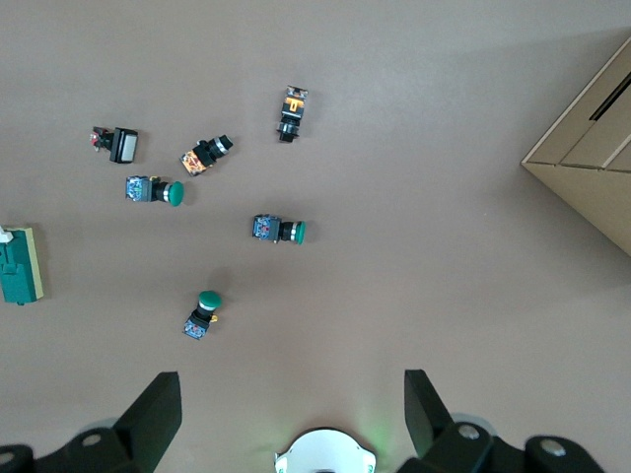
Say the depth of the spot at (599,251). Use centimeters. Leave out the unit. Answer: 62.3
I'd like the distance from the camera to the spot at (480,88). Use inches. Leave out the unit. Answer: 22.1
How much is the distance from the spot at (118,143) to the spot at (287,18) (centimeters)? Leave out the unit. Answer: 30.3
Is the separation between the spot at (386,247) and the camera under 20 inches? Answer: No
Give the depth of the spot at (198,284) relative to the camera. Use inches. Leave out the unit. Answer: 25.1
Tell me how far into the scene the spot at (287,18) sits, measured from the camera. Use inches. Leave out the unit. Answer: 21.3
